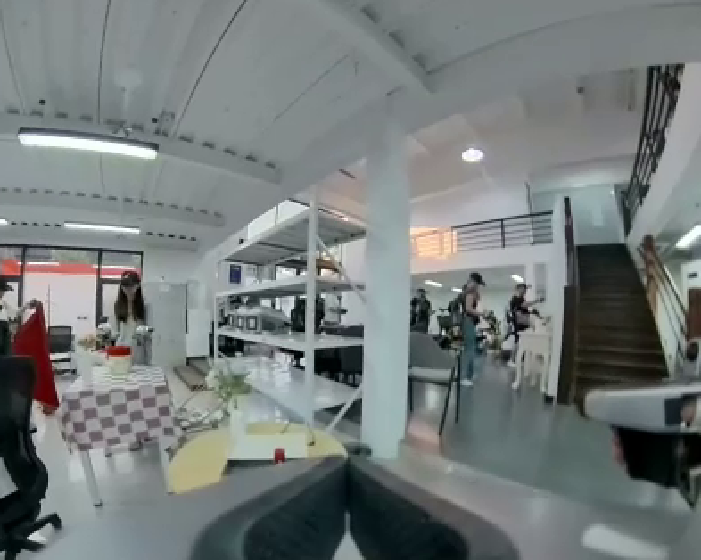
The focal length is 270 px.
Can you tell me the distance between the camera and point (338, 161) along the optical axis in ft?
7.75

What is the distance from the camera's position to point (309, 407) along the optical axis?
1.49 m

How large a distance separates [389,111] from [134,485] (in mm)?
3280

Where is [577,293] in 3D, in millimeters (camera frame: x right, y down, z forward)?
(2409, 62, 2416)

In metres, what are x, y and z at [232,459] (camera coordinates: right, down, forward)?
(-0.334, 0.498, 0.613)

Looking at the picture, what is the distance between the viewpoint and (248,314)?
8.018 ft

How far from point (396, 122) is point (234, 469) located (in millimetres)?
2285

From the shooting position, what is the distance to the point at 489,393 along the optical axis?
2866 millimetres

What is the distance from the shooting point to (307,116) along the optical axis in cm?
218.9

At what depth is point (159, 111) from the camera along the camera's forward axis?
1.84 m

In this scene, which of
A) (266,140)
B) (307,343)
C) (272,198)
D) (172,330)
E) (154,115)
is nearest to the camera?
(307,343)

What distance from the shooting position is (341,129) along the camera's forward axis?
2.29 m

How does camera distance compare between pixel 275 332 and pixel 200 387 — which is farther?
pixel 200 387

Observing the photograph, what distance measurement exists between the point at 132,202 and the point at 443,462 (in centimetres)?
493.6

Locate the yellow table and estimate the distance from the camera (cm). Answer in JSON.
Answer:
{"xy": [200, 461], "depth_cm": 67.3}

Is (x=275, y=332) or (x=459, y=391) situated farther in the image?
(x=275, y=332)

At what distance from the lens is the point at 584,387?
2.34 metres

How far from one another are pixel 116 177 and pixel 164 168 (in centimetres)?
71.6
